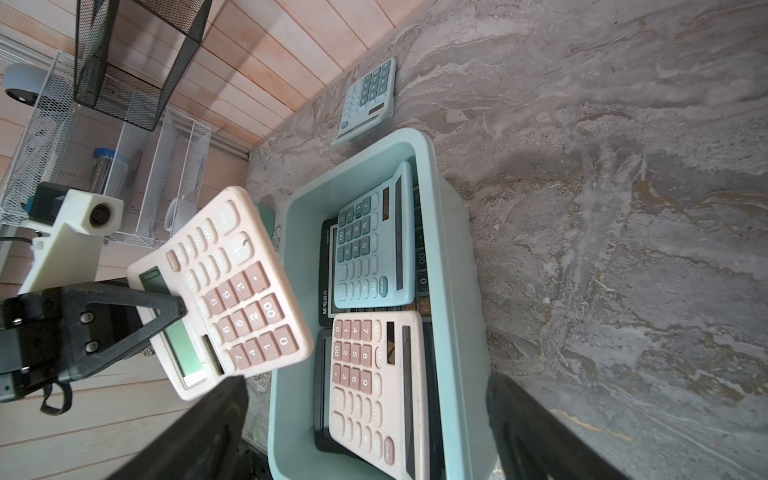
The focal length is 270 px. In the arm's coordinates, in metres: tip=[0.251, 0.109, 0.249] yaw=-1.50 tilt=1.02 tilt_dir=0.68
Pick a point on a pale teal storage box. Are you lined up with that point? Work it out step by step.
Pale teal storage box: pixel (297, 461)
Spot straight below the gripper: (537, 351)
Offset right in the picture ~ -0.204 m
Offset up in the picture ~ -0.102 m
Picture right, in the arm's axes = (cos(yaw), sin(yaw)) = (cos(-1.50), sin(-1.50)) = (0.071, -0.997)
Picture up, in the arm's axes = (-sin(yaw), cos(yaw)) = (0.997, 0.071)
Move = offset right * picture right + offset up * picture up = -0.204 * (0.071, -0.997) + (-0.102) * (0.997, 0.071) = (-0.116, 0.196) m
Target = tip + move = (0.251, 0.109) + (-0.116, 0.196) = (0.135, 0.305) m
Length of the move = sqrt((-0.116)**2 + 0.196**2) = 0.228 m
Lined up (within 0.02 m)? 0.228 >= 0.02, so no
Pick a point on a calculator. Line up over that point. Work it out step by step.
Calculator: pixel (241, 332)
Spot straight below the gripper: (537, 351)
Offset right in the picture ~ -0.144 m
Offset up in the picture ~ 0.016 m
Picture right, in the arm's axes = (cos(yaw), sin(yaw)) = (cos(-1.50), sin(-1.50)) = (0.071, -0.997)
Picture up, in the arm's axes = (-sin(yaw), cos(yaw)) = (0.997, 0.071)
Move = offset right * picture right + offset up * picture up = -0.144 * (0.071, -0.997) + 0.016 * (0.997, 0.071) = (0.006, 0.145) m
Target = tip + move = (0.251, 0.109) + (0.006, 0.145) = (0.257, 0.254) m
Length of the move = sqrt(0.006**2 + 0.145**2) = 0.145 m
Already lined up (within 0.02 m)? 0.145 >= 0.02, so no
